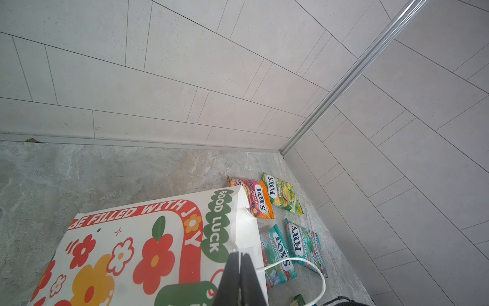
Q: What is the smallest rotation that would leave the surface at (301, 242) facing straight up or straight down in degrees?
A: 2
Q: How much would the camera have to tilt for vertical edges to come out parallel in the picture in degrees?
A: 34
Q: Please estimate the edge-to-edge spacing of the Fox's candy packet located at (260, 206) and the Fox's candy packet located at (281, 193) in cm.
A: 2
